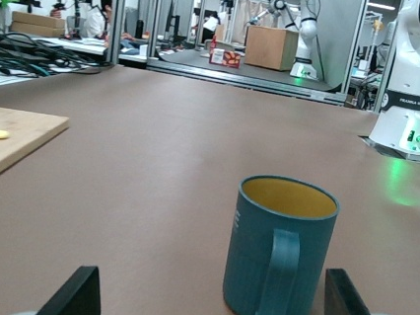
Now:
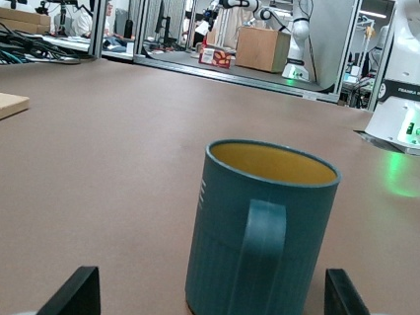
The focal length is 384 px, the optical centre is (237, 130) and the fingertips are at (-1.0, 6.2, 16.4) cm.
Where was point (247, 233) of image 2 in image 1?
[273, 255]
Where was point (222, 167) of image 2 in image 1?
[252, 205]
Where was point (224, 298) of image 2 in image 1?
[254, 298]
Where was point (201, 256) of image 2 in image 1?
[237, 267]
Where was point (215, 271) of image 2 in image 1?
[247, 279]
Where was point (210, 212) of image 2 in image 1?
[243, 236]
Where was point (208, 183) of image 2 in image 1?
[242, 214]
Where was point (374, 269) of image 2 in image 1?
[369, 270]
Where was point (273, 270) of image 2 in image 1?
[291, 279]
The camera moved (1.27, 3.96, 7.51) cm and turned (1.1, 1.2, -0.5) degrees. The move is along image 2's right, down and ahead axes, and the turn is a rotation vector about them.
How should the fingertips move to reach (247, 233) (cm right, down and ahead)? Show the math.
Same point in image 1: (273, 255)
Lens distortion: small
With the camera's turn undone = (273, 255) rotated by (-1.1, -1.2, 0.5) degrees = (264, 263)
Disparity in y = 263 − 233 = 30 px
Pixels from centre = 263 − 130 = 133 px
Depth = (focal length × move down − pixels from centre × move ahead) / disparity = (384 × 3.96 − 133 × 7.51) / 30 = (1520.64 − 998.83) / 30 = 521.81 / 30 = 17.4 cm
Right of the camera = (x − centre x) × depth / focal length = (247 − 237) × 17.4 / 384 = 0.5 cm
Down from the camera = (y − centre y) × depth / focal length = (233 − 130) × 17.4 / 384 = 4.7 cm
From the fingertips = (right, down, depth) − fingertips = (0.5, 4.7, 17.4) − (-1.0, 6.2, 16.4) = (1.5, -1.5, 1.0) cm
Would the fingertips close on that exact spot? maybe
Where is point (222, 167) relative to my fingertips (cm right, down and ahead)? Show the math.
Same point in image 1: (252, 205)
Lens distortion: small
With the camera's turn undone = (252, 205) rotated by (-1.1, -1.2, 0.5) degrees = (243, 213)
Disparity in y = 213 − 167 = 46 px
Pixels from centre = 213 − 130 = 83 px
Depth = (focal length × move down − pixels from centre × move ahead) / disparity = (384 × 3.96 − 83 × 7.51) / 46 = (1520.64 − 623.33) / 46 = 897.31 / 46 = 19.5 cm
Right of the camera = (x − centre x) × depth / focal length = (222 − 237) × 19.5 / 384 = -0.8 cm
Down from the camera = (y − centre y) × depth / focal length = (167 − 130) × 19.5 / 384 = 1.9 cm
From the fingertips = (right, down, depth) − fingertips = (-0.8, 1.9, 19.5) − (-1.0, 6.2, 16.4) = (0.2, -4.3, 3.1) cm
Would the fingertips close on that exact spot? no
